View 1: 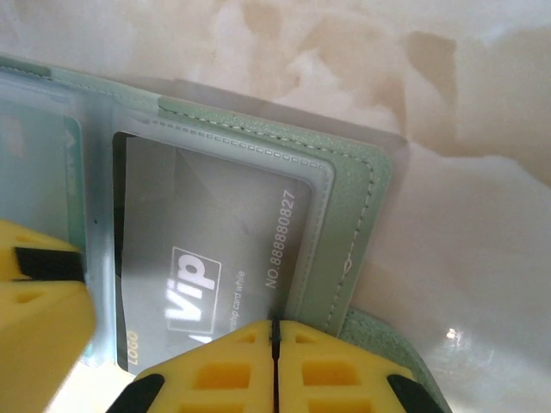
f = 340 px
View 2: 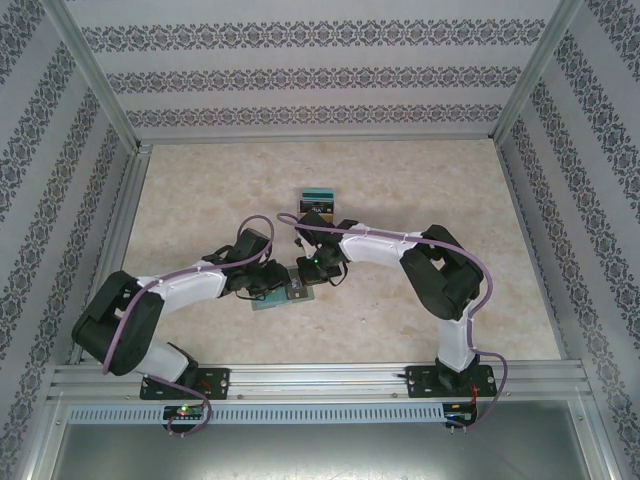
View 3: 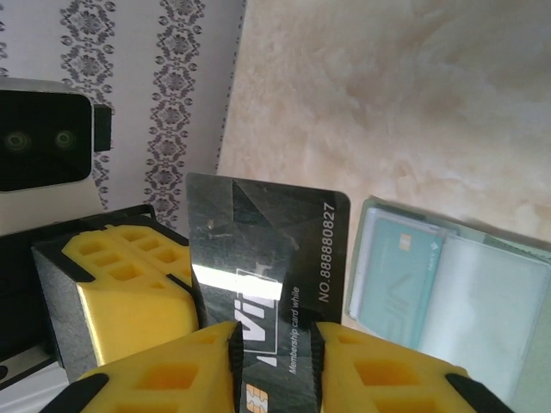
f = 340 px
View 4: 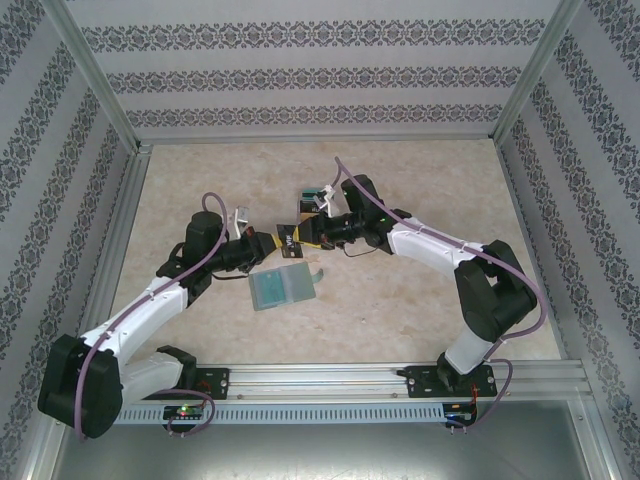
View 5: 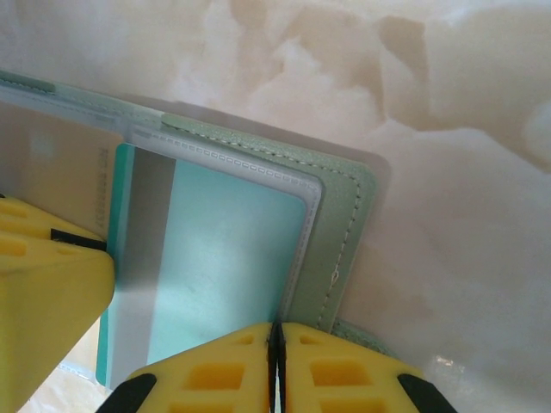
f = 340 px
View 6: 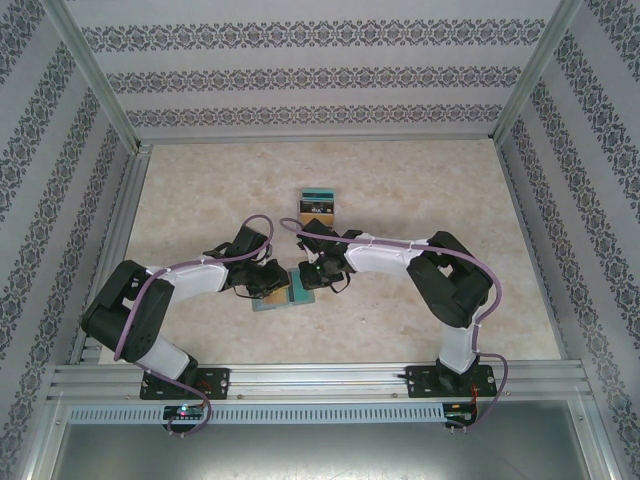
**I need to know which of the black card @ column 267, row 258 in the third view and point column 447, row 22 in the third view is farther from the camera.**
Point column 447, row 22 in the third view.

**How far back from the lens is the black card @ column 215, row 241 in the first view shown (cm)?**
Roughly 9.0 centimetres.

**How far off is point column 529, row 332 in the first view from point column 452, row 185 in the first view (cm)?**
Roughly 3.7 centimetres.

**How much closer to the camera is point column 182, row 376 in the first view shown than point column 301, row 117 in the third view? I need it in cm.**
30.2 centimetres.

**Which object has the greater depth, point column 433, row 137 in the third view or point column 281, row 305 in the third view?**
Point column 433, row 137 in the third view.

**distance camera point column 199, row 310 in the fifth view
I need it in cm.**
Roughly 10.2 centimetres.

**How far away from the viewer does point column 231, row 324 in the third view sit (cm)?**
Roughly 8.7 centimetres.

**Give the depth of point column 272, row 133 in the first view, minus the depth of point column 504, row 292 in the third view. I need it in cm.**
-10.9 centimetres.

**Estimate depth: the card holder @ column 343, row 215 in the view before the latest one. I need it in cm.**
Roughly 8.4 centimetres.

